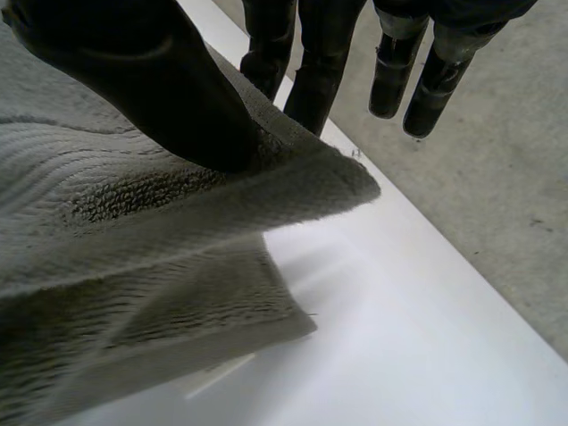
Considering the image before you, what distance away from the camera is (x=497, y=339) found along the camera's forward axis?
42.0 cm

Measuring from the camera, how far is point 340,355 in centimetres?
26.9

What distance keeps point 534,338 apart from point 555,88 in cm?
33.7

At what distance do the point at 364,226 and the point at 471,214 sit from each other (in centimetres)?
21.0

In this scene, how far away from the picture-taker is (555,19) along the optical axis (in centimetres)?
45.0

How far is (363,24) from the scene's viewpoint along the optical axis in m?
0.595

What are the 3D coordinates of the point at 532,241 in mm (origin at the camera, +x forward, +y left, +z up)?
(496, -351, -40)

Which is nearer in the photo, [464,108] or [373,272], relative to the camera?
[373,272]

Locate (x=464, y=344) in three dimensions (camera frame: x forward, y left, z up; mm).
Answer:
(372, -191, -139)

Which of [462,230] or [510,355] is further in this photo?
[462,230]

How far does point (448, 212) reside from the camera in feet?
1.825

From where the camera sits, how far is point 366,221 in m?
0.454

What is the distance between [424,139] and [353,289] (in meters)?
0.334

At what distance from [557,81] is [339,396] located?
1.592 feet

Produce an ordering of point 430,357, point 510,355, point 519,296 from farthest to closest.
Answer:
point 519,296
point 510,355
point 430,357

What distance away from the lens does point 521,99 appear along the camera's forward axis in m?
0.481

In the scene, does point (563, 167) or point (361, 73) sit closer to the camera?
point (563, 167)

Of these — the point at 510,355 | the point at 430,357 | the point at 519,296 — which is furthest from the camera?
the point at 519,296

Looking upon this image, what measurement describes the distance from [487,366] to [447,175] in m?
0.290

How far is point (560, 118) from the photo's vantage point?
46.0 centimetres

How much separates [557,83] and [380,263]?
13.44 inches

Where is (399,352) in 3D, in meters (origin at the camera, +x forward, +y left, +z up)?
(0.306, -0.101, -0.121)

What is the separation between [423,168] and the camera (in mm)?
569
